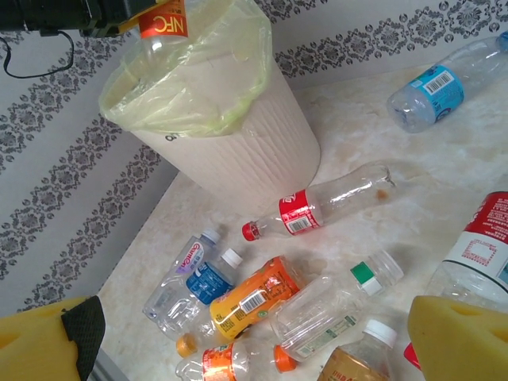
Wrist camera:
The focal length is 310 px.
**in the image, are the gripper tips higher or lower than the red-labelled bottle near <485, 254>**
lower

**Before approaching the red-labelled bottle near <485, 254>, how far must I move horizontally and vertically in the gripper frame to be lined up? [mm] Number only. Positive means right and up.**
(213, -102)

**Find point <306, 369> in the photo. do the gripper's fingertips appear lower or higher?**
higher

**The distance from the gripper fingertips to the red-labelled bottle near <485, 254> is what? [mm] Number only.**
286

